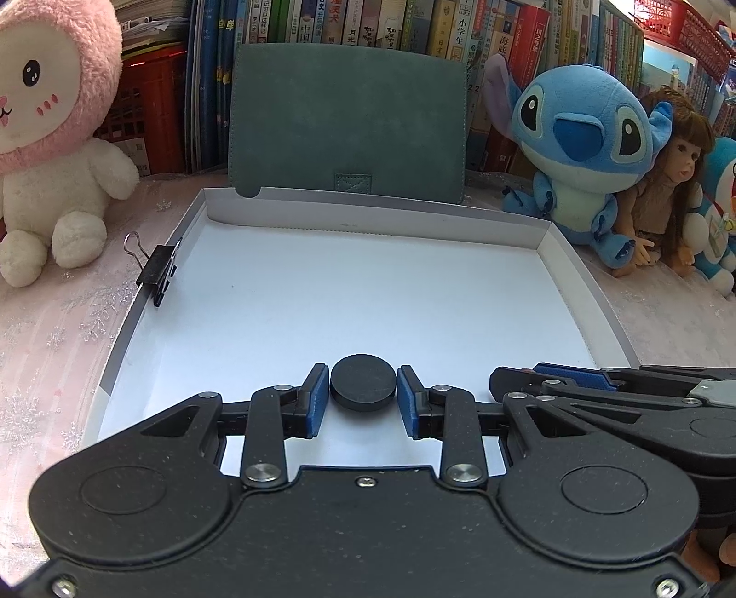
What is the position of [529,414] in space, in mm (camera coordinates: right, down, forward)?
(48, 36, 88)

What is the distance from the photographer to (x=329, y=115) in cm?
26.1

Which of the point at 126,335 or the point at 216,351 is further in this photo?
the point at 216,351

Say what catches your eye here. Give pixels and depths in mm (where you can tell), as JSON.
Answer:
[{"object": "flat black disc", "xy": [363, 389], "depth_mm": 157}, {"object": "pink-hooded bunny plush", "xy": [50, 137]}, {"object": "blue plush", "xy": [579, 147], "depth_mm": 232}, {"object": "white tray", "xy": [543, 239], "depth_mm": 281}, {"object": "pale pink tablecloth", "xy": [46, 345]}, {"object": "black binder clip", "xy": [158, 273], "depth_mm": 167}]

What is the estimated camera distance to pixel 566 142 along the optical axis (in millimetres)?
238

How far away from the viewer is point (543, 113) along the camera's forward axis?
24.3 cm

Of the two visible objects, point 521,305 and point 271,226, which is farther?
point 271,226

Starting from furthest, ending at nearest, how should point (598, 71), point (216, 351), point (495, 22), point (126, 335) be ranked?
point (495, 22) → point (598, 71) → point (216, 351) → point (126, 335)

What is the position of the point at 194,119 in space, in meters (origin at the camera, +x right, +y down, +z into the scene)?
(-0.170, -0.169, 0.278)

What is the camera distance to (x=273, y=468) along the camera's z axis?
6.1cm

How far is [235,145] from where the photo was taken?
253mm

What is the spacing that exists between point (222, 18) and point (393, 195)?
0.236 m

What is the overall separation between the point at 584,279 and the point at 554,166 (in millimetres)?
114

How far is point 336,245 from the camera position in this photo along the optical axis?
25.2 cm

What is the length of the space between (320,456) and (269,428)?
0.261 feet

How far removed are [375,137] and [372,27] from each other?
0.132 m

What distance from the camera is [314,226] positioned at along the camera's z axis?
26.0 cm

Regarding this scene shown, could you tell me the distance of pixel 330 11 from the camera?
0.814ft
